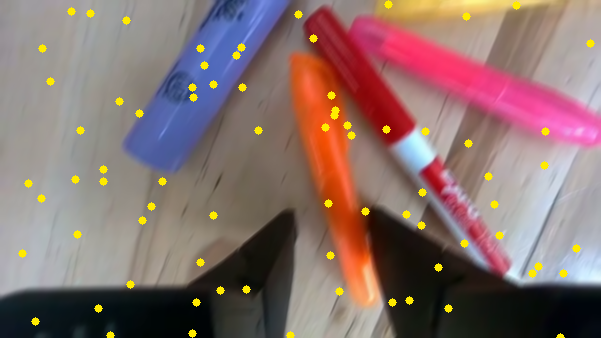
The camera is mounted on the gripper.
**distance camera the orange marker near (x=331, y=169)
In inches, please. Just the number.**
3.6

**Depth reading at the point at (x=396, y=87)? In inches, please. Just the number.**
3.6

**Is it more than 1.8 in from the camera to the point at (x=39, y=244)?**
Yes

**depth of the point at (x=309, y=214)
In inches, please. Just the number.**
3.9

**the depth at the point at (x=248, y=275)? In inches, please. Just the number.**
2.5

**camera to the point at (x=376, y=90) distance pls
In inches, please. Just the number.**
3.4

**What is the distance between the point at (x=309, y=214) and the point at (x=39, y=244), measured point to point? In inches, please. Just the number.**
3.6

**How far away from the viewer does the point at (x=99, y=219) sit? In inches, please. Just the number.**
3.9

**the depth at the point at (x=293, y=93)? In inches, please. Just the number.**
3.5

